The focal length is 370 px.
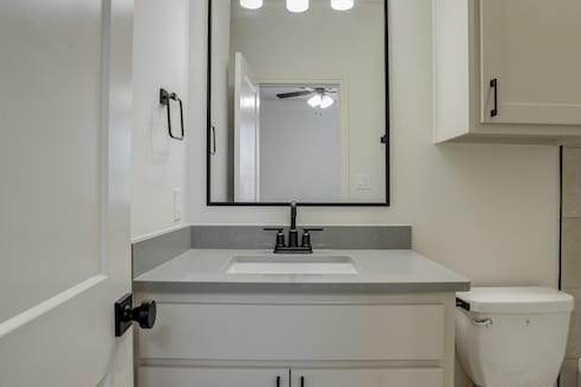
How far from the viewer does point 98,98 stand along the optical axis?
0.58 meters

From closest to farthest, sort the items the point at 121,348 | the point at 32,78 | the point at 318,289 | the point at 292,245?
1. the point at 32,78
2. the point at 121,348
3. the point at 318,289
4. the point at 292,245

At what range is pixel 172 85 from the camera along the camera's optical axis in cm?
136

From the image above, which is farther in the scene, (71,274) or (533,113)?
(533,113)

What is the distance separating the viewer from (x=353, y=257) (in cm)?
140

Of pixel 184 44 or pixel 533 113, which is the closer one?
pixel 533 113

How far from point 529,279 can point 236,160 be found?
4.36ft

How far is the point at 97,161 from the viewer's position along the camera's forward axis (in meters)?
0.57

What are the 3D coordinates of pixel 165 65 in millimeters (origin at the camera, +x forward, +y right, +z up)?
(1289, -437, 447)

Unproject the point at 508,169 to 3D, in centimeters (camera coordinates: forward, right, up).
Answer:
(155, 92, 10)

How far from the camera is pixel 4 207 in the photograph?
1.25ft

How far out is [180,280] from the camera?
101 cm

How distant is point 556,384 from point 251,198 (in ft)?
4.86

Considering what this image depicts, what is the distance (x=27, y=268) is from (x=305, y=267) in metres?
1.05

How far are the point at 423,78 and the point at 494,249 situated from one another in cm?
78

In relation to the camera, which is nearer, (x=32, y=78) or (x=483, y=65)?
(x=32, y=78)

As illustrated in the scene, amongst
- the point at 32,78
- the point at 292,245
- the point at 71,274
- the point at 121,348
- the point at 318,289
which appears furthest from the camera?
the point at 292,245

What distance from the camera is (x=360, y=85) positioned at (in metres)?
1.55

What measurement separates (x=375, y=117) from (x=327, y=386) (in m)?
1.04

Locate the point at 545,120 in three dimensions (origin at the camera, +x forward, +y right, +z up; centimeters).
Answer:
(123, 86, 24)

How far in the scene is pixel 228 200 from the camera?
5.16 feet

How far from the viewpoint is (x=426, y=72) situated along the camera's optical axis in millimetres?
1550

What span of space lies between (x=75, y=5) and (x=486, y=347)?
1.48m
